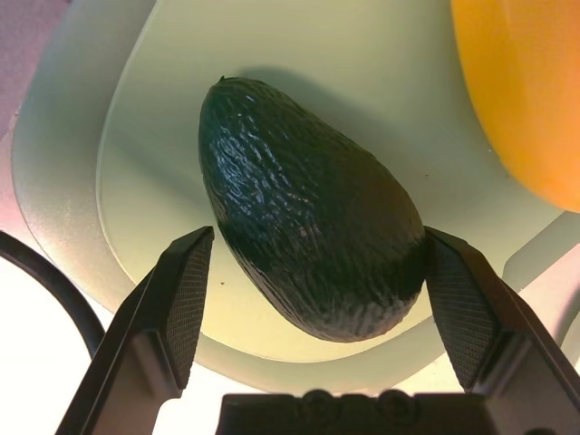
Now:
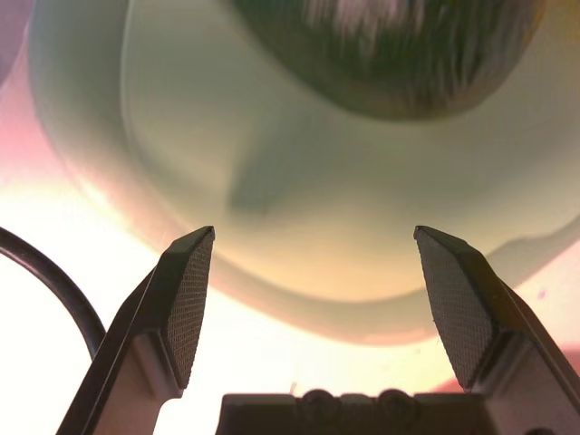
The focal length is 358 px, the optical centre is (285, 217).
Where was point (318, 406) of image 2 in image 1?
on the gripper
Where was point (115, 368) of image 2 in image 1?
on the gripper
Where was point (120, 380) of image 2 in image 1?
on the gripper
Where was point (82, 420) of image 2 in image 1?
on the gripper
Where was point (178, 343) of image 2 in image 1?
on the gripper
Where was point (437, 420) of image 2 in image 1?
on the gripper
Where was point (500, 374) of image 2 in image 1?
on the gripper
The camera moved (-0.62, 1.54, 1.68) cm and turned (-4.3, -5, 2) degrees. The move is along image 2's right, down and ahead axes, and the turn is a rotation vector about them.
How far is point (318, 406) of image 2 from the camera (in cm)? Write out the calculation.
Match in image 1: it moves with the camera, so can't triangulate
Depth ≈ 6.4 cm
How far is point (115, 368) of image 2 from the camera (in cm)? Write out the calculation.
Match in image 1: it moves with the camera, so can't triangulate
Depth ≈ 7.1 cm
